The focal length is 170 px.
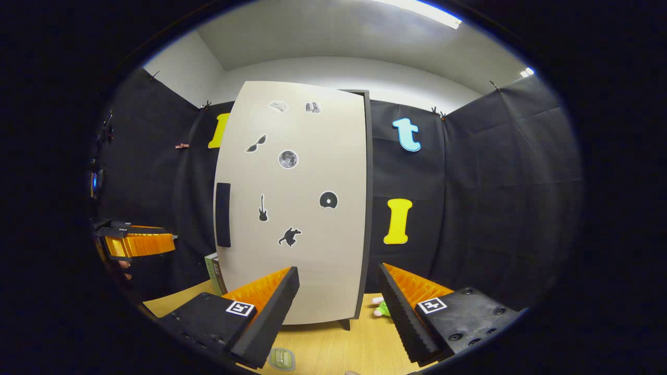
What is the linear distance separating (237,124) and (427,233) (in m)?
1.093

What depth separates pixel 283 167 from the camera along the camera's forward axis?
15.02 inches

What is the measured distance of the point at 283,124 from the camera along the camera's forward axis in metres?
0.385

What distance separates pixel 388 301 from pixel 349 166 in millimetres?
343

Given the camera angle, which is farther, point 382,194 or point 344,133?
point 382,194

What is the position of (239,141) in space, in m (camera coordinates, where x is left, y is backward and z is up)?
(0.235, -0.351, 0.142)

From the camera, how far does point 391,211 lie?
894 mm

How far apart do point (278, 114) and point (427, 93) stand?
1.344 metres

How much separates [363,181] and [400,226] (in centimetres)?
62.6

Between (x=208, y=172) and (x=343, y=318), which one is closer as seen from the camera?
(x=343, y=318)

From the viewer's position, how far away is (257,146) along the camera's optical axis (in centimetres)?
36.4

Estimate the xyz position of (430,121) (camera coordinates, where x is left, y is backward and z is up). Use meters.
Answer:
(-0.688, -0.958, 0.569)

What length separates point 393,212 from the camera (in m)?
0.894

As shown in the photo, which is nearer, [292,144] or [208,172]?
[292,144]

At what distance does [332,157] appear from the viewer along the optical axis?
38.9 centimetres

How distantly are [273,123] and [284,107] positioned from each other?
0.061 m

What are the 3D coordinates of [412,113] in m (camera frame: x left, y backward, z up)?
(-0.544, -0.961, 0.621)

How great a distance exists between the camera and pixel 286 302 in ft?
0.331

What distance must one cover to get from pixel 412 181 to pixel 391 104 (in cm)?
60.9

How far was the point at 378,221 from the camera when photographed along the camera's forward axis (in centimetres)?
88.8

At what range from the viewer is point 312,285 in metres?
0.349
